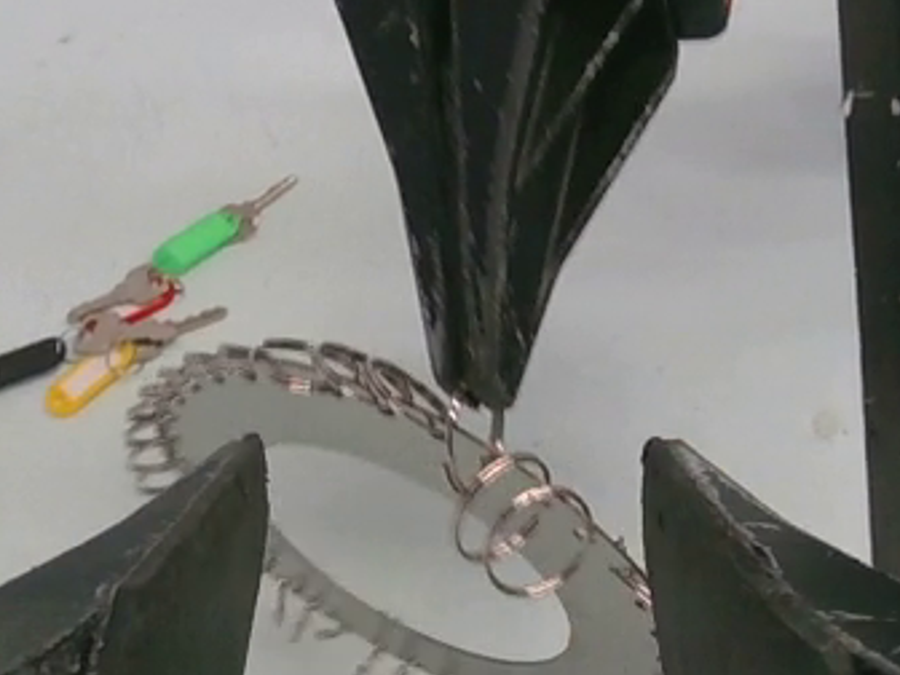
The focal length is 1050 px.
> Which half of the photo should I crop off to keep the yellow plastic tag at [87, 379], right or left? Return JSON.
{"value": "right"}
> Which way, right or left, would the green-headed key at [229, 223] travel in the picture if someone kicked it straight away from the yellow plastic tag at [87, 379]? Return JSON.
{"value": "right"}
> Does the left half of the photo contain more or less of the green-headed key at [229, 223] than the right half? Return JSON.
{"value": "more"}
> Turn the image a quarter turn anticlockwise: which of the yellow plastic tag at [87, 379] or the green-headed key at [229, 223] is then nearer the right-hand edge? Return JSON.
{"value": "the yellow plastic tag"}
